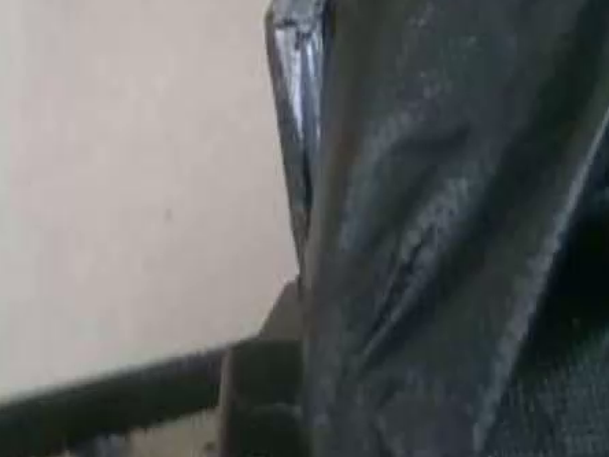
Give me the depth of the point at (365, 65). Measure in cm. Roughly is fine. 12
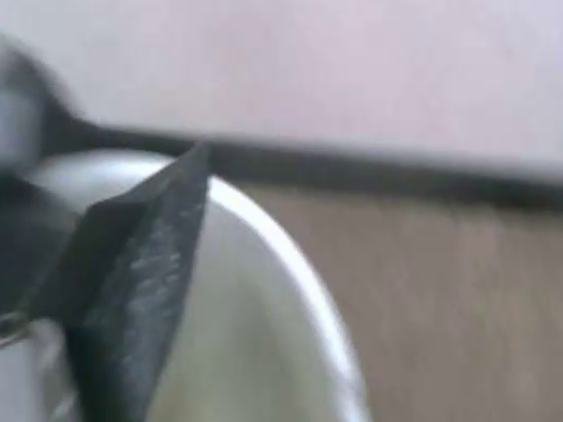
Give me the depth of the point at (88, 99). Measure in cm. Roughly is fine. 61
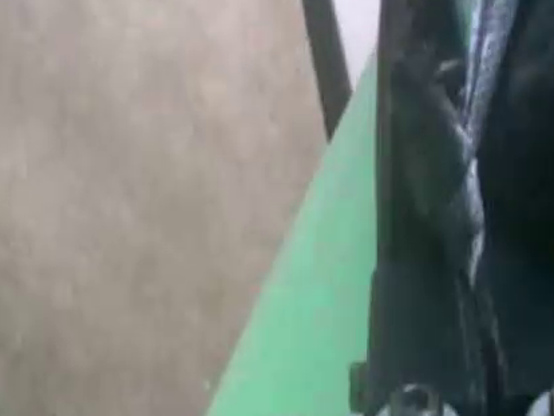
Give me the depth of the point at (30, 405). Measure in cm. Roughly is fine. 46
